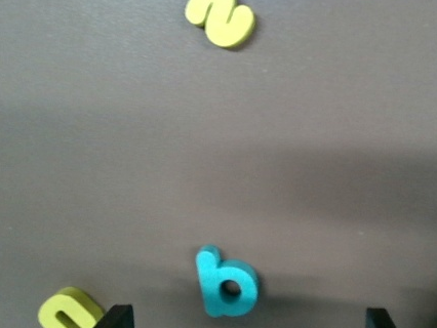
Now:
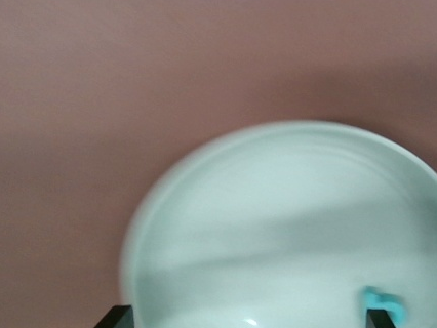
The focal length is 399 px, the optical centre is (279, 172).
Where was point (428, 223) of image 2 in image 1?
out of view
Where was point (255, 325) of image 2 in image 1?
out of view
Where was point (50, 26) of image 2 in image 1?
out of view
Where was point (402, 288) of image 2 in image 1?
out of view
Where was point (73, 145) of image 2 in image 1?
out of view
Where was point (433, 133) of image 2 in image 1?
out of view
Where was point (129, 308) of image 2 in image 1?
on the gripper
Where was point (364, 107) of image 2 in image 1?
out of view
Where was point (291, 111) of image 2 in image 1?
out of view
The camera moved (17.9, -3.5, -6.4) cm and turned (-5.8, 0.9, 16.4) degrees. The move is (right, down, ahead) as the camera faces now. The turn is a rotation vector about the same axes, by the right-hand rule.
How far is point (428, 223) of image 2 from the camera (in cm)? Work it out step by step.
Same point in image 1: out of view, so can't triangulate
Estimated depth ≈ 23.2 cm
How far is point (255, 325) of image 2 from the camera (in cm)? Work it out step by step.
Same point in image 1: out of view, so can't triangulate
Estimated depth ≈ 25.7 cm
